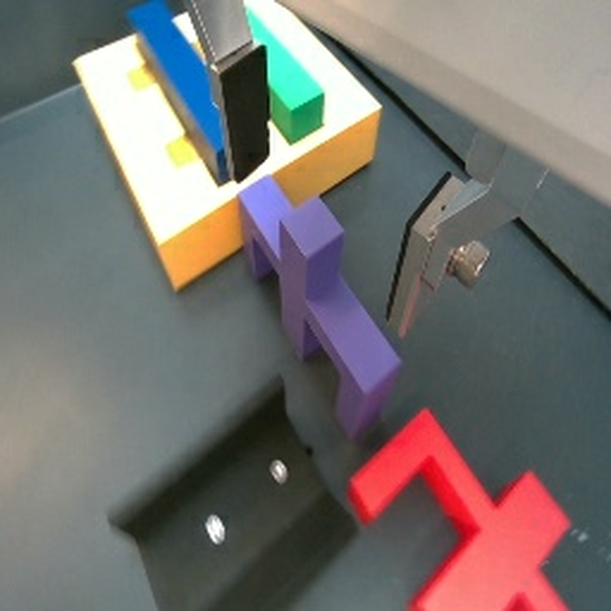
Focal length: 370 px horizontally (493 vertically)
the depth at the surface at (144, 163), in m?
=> The camera is 0.325 metres from the surface at (144, 163).
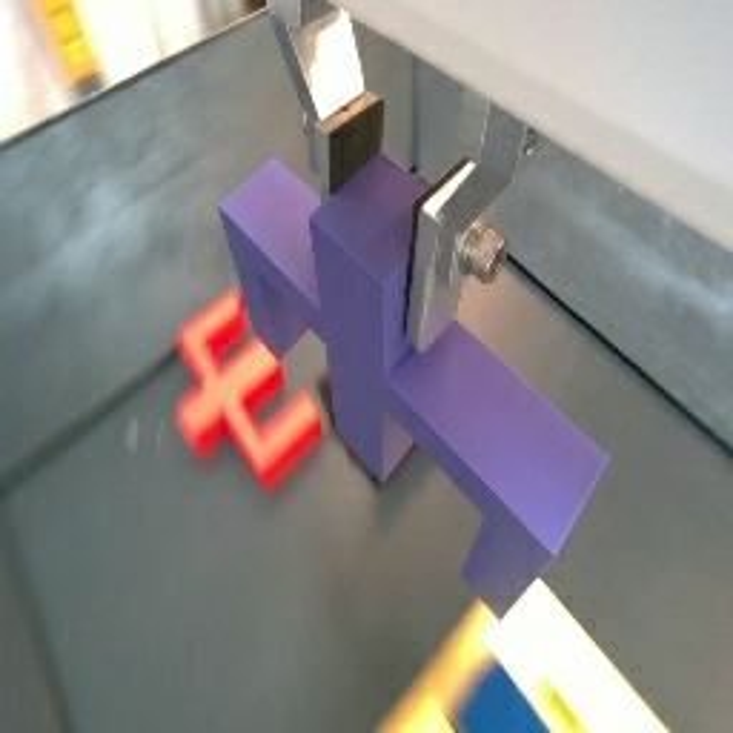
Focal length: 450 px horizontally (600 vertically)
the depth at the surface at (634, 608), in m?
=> The camera is 0.356 metres from the surface at (634, 608).
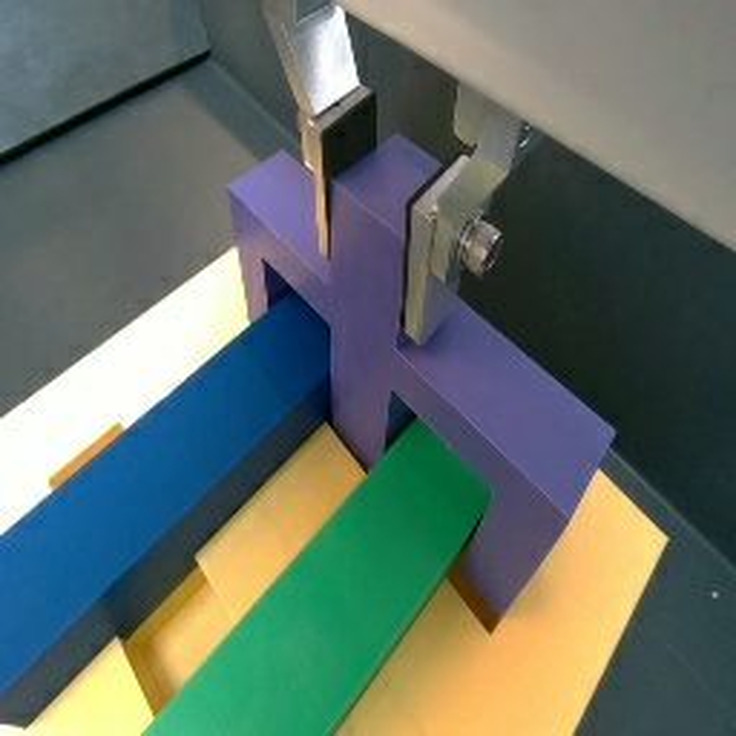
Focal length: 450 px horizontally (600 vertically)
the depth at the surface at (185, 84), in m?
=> The camera is 0.413 metres from the surface at (185, 84).
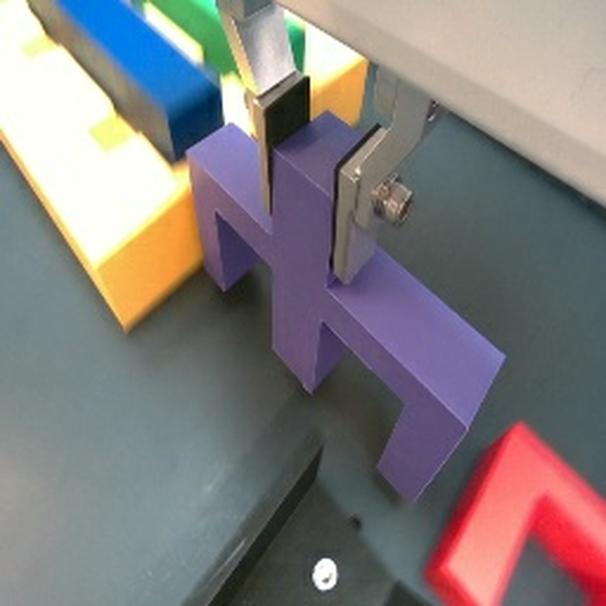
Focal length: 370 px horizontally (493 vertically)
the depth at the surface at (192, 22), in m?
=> The camera is 0.266 metres from the surface at (192, 22).
